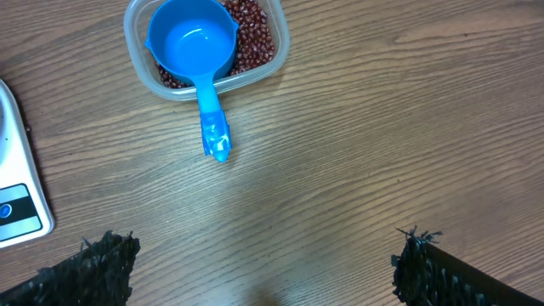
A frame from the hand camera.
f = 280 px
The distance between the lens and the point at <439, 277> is 77 millimetres.
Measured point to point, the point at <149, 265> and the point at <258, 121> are 223 millimetres apart.
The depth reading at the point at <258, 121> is 356 millimetres.
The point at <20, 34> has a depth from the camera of 325 millimetres.
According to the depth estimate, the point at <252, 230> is 351 millimetres from the camera.
